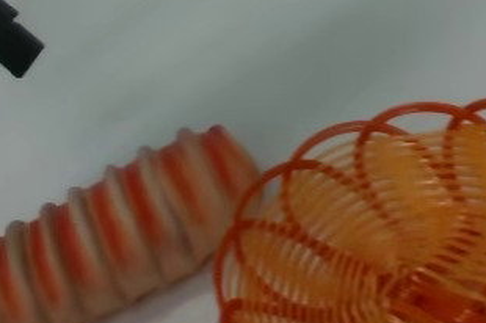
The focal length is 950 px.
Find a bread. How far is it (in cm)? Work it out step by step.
Location: (96, 242)
Edge pixels: (71, 189), (131, 305)
Size in the image = √((131 − 71)² + (305 − 189)²) = 131 px
Actual size ≈ 5.6 cm
Depth = focal length × actual size / size in the image = 950 × 5.6 / 131 = 40.6 cm
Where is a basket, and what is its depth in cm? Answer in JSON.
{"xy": [469, 257], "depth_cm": 32.9}
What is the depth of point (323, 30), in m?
0.502
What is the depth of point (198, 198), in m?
0.387
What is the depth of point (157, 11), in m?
0.610
